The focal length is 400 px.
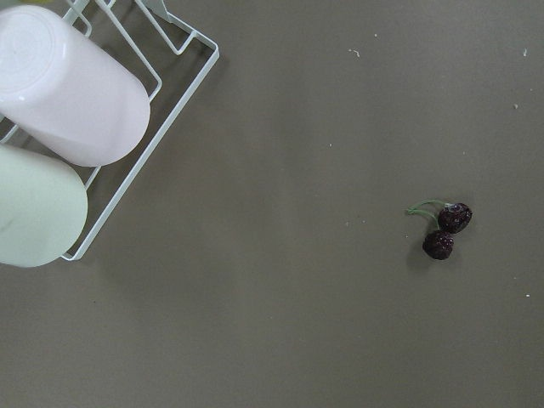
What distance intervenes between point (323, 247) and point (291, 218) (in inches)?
1.56

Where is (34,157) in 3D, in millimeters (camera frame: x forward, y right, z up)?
(238, -143, 29)

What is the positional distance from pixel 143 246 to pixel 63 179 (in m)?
0.113

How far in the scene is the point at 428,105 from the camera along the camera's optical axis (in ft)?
1.219

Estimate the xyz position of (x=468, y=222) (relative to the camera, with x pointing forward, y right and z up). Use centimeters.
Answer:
(35.0, 17.4, -1.4)

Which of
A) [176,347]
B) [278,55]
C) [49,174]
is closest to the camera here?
[49,174]

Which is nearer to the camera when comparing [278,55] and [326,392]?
[326,392]

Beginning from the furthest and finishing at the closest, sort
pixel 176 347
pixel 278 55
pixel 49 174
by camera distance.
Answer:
pixel 278 55 → pixel 176 347 → pixel 49 174

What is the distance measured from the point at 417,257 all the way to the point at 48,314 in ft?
1.081

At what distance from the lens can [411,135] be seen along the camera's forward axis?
36.8 cm

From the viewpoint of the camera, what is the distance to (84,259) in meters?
0.346

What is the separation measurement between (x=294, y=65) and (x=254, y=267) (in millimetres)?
190

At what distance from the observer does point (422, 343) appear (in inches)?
13.89

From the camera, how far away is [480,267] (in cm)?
36.1

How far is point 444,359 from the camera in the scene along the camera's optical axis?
35.3cm

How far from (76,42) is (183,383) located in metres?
0.275

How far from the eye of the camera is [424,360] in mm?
352

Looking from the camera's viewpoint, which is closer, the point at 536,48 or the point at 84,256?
the point at 84,256

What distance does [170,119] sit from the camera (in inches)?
13.91

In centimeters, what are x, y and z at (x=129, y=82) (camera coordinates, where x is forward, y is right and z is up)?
(25.3, -9.1, 8.0)

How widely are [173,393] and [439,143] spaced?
0.327 metres

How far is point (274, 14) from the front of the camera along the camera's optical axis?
1.222 feet

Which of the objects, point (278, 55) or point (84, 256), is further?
point (278, 55)
